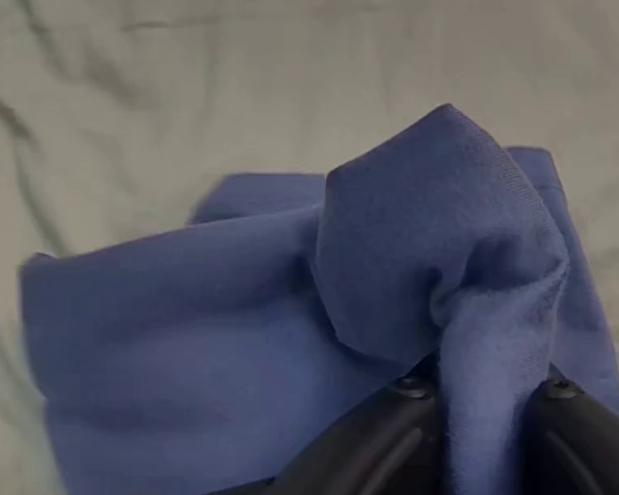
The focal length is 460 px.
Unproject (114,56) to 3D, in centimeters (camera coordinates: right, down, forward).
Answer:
(-11.3, -9.3, 22.8)

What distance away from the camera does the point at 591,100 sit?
20.5 cm

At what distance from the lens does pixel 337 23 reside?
0.731ft

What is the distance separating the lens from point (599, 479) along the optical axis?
5.8 centimetres

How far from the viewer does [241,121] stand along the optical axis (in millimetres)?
214

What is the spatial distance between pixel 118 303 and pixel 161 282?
0.069 feet

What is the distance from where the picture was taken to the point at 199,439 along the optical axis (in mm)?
162

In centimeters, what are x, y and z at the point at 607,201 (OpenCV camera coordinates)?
(14.7, -2.0, 19.3)

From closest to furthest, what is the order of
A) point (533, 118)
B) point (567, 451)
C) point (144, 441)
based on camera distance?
point (567, 451)
point (144, 441)
point (533, 118)

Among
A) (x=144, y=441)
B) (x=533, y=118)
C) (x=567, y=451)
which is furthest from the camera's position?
(x=533, y=118)

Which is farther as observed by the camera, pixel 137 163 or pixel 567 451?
pixel 137 163

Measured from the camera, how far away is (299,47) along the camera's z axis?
0.221 metres

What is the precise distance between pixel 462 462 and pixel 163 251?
120 millimetres

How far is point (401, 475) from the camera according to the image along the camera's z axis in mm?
77

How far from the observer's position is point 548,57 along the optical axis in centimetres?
21.1

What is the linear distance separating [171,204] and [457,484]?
0.547 feet

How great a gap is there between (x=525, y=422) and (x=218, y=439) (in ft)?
0.374

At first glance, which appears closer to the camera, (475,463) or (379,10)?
(475,463)

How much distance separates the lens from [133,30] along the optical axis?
0.231 meters

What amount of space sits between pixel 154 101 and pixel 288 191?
3.39 inches

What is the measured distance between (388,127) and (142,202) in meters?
0.121

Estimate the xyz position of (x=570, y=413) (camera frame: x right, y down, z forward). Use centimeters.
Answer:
(4.6, 3.4, 7.5)

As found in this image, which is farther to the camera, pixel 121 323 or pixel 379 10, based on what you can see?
pixel 379 10
